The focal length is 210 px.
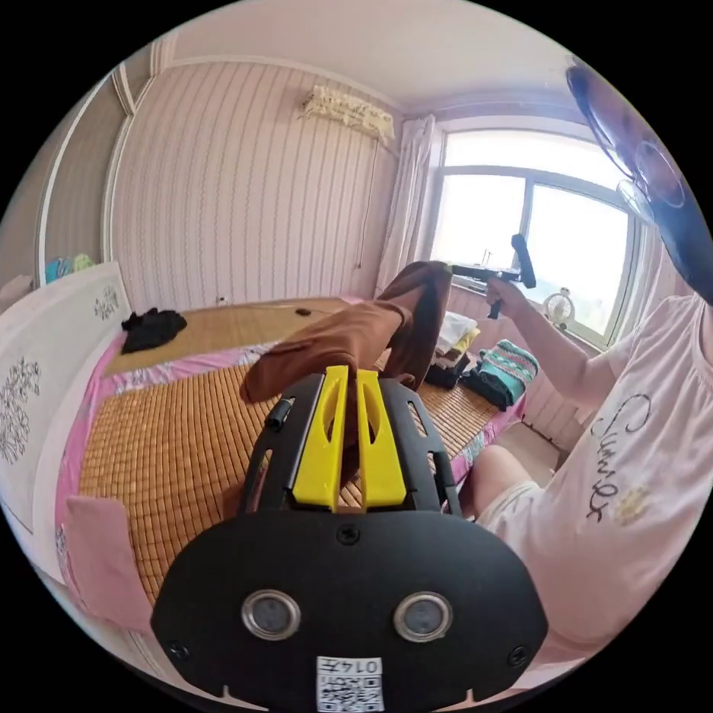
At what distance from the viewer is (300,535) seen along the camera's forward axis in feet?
0.140

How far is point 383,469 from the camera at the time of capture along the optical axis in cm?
6.7

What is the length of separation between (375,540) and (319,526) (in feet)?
0.049

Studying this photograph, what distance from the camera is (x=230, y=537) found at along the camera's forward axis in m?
0.039

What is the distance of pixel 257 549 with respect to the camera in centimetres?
3.7

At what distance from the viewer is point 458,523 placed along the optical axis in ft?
0.146

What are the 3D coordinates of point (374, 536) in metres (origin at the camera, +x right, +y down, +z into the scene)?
(0.005, 0.046, 0.043)

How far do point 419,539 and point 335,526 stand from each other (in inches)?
0.89

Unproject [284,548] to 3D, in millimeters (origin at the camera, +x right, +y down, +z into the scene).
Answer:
(-18, 48, 39)

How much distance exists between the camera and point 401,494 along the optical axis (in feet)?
0.194

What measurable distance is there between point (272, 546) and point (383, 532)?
30 millimetres

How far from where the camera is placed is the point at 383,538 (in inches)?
1.68

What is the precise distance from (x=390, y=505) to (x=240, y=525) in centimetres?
4.6

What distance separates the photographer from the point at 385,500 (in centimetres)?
5.8

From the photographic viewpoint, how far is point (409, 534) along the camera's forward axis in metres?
0.043

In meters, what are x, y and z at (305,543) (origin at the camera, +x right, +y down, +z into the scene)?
(-0.013, 0.047, 0.041)
